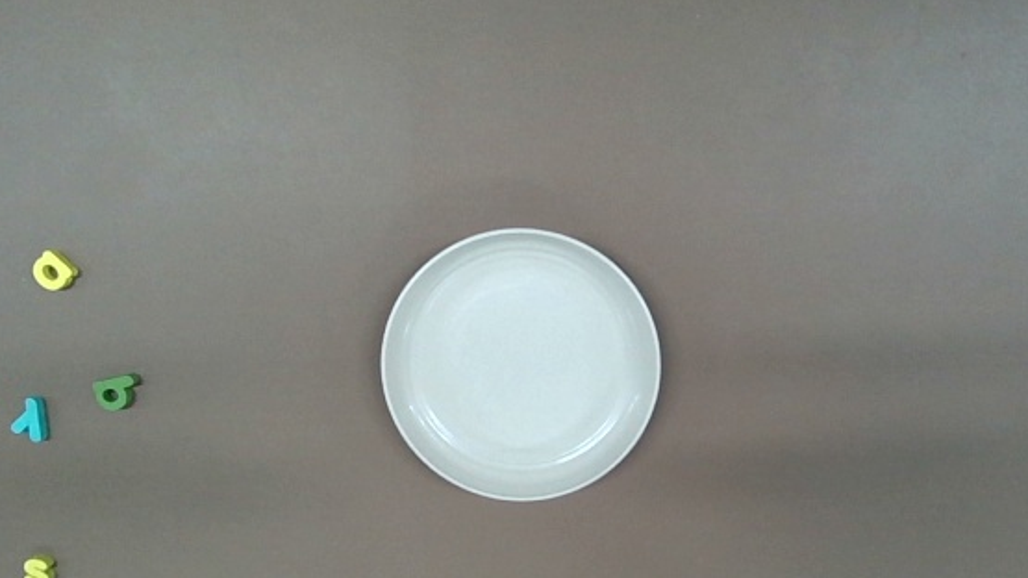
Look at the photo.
Operator: Let's figure out how wide the beige plate is.
Robot: around 20.1 cm
Operator: What's the camera's distance to the beige plate?
Robot: around 52.9 cm
